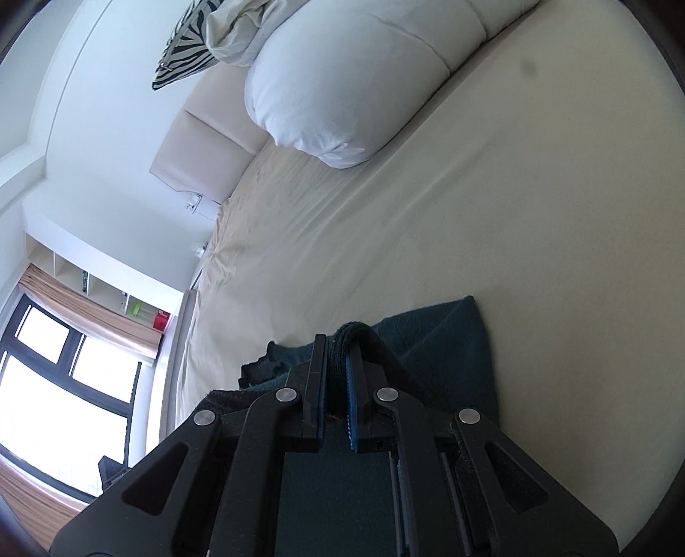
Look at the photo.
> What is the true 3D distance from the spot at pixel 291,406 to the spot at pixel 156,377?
around 2300 mm
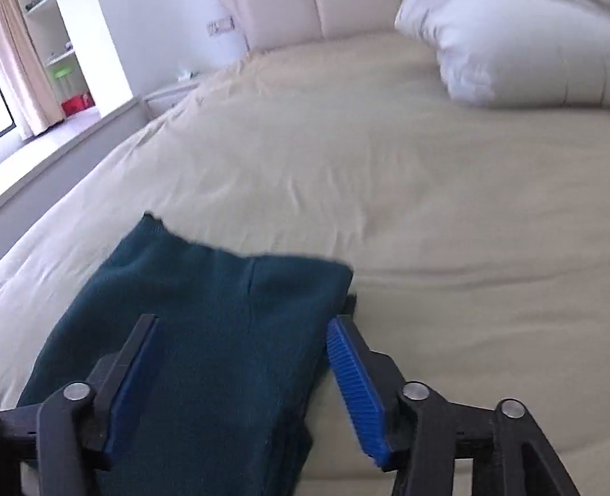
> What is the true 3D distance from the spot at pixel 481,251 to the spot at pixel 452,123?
around 369 mm
